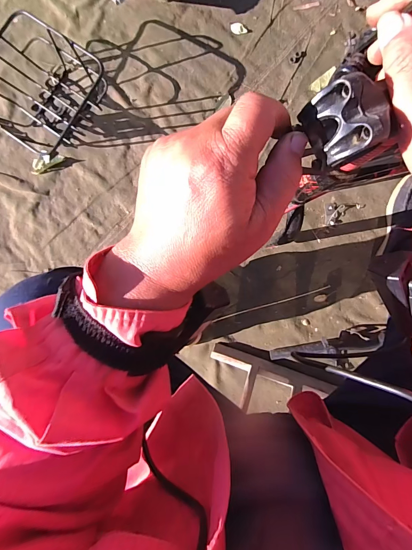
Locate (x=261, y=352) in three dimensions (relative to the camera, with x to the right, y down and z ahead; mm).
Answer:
(139, 180, 773)

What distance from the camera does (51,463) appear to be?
21.0 centimetres

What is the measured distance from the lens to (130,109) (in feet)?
2.542

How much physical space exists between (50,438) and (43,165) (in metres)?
0.787

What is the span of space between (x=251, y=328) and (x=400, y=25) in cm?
69.2

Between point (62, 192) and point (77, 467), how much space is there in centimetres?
75.5

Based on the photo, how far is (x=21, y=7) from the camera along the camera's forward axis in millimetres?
773

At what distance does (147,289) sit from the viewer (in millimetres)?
198

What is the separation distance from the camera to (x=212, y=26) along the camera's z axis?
27.88 inches

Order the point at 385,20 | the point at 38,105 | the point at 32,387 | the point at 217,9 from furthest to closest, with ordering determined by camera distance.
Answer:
the point at 38,105, the point at 217,9, the point at 32,387, the point at 385,20

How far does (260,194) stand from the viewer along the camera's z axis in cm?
18.1

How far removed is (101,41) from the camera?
75.2 centimetres

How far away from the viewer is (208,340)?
812mm

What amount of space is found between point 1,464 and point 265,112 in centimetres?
24.6

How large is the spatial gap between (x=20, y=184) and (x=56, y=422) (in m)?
0.818

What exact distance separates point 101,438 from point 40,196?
31.22 inches

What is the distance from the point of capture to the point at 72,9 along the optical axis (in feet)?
2.470

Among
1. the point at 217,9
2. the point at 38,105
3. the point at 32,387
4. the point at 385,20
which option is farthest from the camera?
the point at 38,105

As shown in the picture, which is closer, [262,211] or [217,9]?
[262,211]

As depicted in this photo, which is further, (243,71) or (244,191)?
(243,71)

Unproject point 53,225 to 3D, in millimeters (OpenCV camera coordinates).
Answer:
(-382, -133, 852)

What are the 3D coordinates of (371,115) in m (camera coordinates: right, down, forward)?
(0.088, -0.085, 0.150)

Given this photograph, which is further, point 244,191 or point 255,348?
point 255,348
